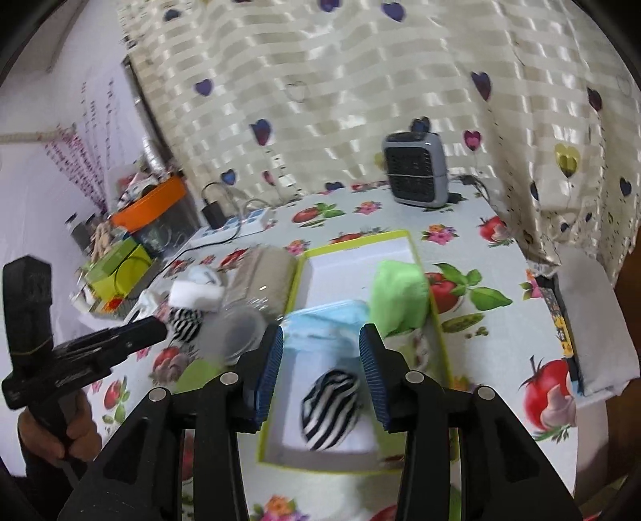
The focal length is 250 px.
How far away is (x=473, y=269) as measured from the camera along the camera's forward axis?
0.26 meters

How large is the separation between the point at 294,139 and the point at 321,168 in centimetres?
9.8

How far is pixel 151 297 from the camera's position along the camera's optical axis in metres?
0.41

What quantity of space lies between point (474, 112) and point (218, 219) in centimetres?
67.0

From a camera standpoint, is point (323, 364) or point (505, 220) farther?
point (505, 220)

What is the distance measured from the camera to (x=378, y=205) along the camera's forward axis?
474 millimetres

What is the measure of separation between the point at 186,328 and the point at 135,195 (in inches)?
20.17

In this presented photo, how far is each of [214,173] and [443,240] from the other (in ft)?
1.99

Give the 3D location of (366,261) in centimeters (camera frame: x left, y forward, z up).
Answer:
(-6.7, 34.3, 1.1)

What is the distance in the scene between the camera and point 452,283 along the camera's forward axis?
0.26 m

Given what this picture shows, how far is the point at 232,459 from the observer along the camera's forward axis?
0.150 feet

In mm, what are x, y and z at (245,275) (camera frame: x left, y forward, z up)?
(91, 298, -9)

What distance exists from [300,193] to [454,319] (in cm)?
51.6

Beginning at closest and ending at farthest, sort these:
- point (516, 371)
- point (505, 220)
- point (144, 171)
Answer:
point (516, 371) < point (505, 220) < point (144, 171)

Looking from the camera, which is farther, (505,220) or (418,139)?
(505,220)

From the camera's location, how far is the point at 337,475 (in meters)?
0.15

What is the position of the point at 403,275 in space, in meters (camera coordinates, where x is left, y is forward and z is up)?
(-0.078, 0.219, -0.006)

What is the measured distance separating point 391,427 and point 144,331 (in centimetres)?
18.7

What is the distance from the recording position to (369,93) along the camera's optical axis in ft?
1.35

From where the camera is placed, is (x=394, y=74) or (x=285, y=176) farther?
(x=285, y=176)

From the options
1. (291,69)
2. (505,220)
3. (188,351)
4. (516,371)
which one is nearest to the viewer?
(516,371)

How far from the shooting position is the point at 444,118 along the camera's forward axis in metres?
0.40

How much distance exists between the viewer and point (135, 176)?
571 mm
